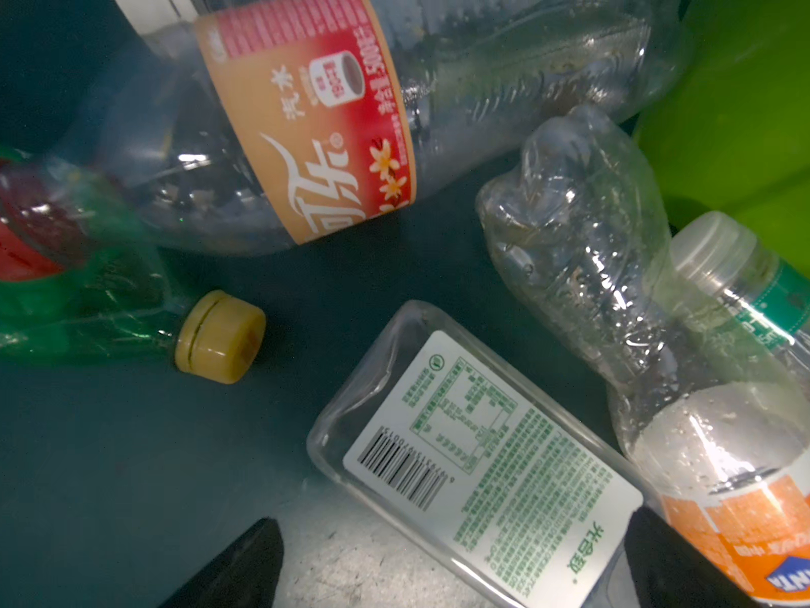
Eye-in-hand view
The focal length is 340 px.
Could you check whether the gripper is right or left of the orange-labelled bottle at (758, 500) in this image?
left
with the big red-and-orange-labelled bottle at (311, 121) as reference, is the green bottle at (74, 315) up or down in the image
down
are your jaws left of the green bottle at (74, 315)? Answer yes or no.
no
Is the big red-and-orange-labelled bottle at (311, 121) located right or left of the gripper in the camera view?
left
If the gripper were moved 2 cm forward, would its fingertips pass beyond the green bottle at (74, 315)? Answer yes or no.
no
